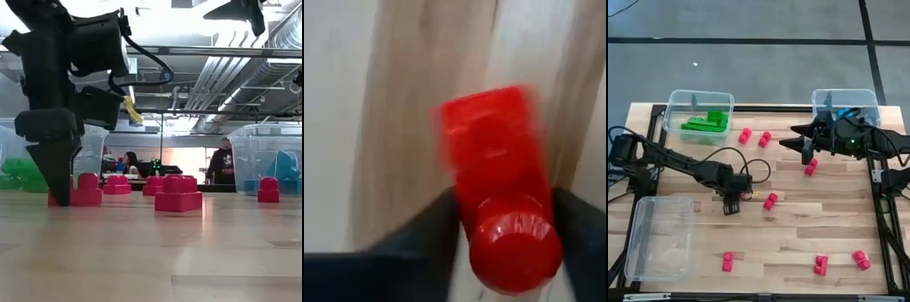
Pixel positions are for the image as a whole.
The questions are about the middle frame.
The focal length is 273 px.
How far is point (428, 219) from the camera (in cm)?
7.6
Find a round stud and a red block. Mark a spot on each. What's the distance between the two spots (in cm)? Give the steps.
Round stud: pixel (516, 243), depth ≈ 7.2 cm
Red block: pixel (494, 159), depth ≈ 8.1 cm
Difference in the image plane ≈ 2.3 cm
Depth difference = 8.1 - 7.2 = 0.9 cm
Total distance = √(difference in the image plane² + depth difference²) = √(2.3² + 0.9²) = 2.5 cm
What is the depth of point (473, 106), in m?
0.082
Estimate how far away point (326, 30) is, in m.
0.100
